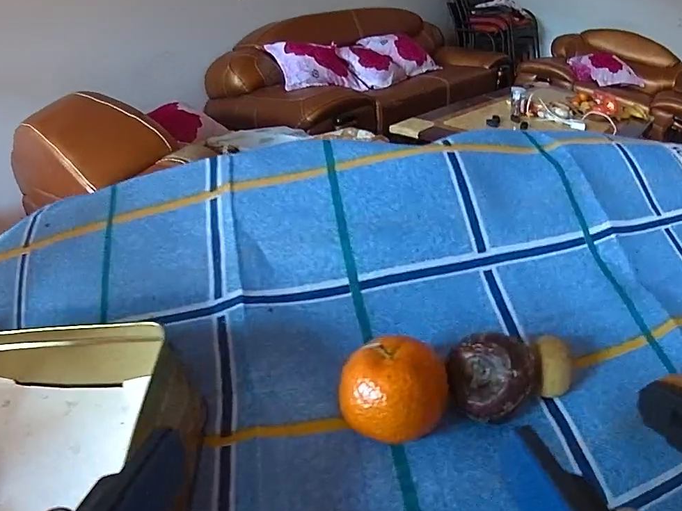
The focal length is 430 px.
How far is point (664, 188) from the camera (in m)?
0.249
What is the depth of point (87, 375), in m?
0.206
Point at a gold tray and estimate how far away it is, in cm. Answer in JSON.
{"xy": [54, 334], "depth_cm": 18.7}
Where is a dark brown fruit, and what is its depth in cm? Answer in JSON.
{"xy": [493, 376], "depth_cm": 17.3}
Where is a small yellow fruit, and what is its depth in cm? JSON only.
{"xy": [554, 366], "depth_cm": 17.5}
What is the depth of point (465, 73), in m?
2.508
